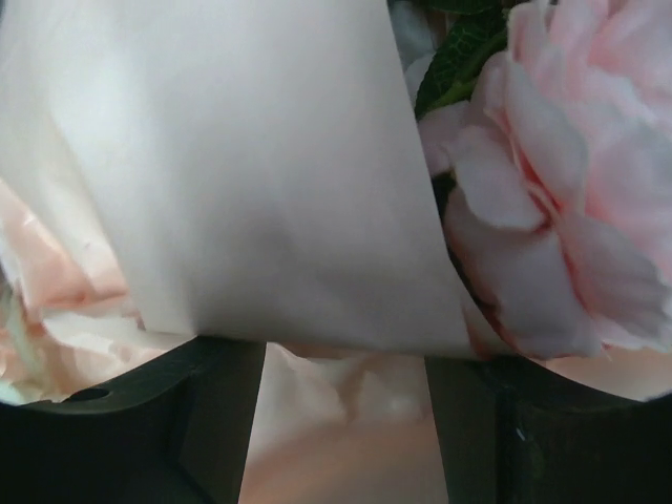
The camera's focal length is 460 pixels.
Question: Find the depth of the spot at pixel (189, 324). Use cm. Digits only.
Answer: 12.0

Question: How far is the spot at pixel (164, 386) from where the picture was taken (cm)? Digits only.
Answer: 7.9

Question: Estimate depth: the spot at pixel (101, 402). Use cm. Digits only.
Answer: 6.7

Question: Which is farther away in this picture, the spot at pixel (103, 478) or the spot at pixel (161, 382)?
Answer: spot at pixel (161, 382)

